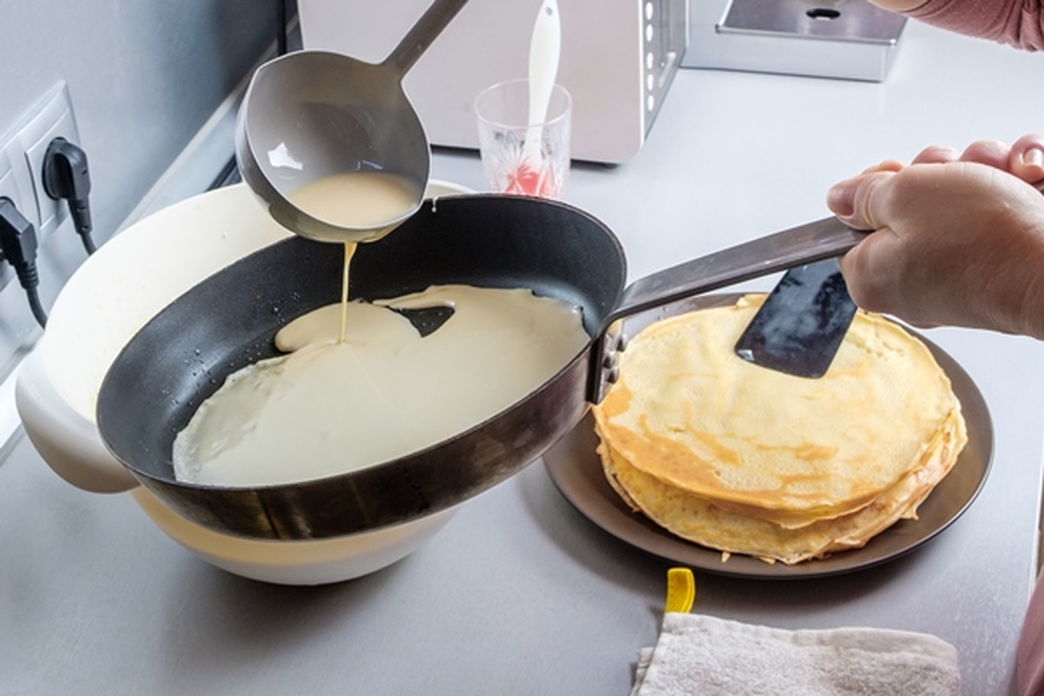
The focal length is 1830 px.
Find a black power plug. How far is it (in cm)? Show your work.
Position in the image: (70, 183)
Edges: (56, 138), (91, 253)
Span in the image = sqrt((91 - 56)**2 + (253 - 138)**2) = 120 px
Physical span ~ 7.3 cm
Depth = focal length * physical span / span in the image = 1830 * 7.3 / 120 = 111.3 cm
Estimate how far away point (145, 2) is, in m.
1.220
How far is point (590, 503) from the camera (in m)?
0.995
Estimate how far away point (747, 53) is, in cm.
141.3
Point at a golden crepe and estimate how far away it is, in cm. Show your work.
Position in the image: (775, 435)
Edges: (597, 432), (966, 439)
Span in the image = sqrt((966 - 597)**2 + (439 - 432)**2) = 369 px
Physical span ~ 20.2 cm
Depth = focal length * physical span / span in the image = 1830 * 20.2 / 369 = 100.2 cm
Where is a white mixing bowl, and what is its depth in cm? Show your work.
Position in the image: (103, 338)
Edges: (93, 254), (298, 582)
Span in the image = sqrt((298 - 93)**2 + (582 - 254)**2) = 387 px
Physical span ~ 21.6 cm
Depth = focal length * physical span / span in the image = 1830 * 21.6 / 387 = 102.1 cm
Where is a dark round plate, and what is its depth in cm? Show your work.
Position in the image: (877, 550)
Edges: (582, 512), (985, 477)
Span in the image = sqrt((985 - 582)**2 + (512 - 477)**2) = 405 px
Physical span ~ 21.8 cm
Depth = focal length * physical span / span in the image = 1830 * 21.8 / 405 = 98.5 cm
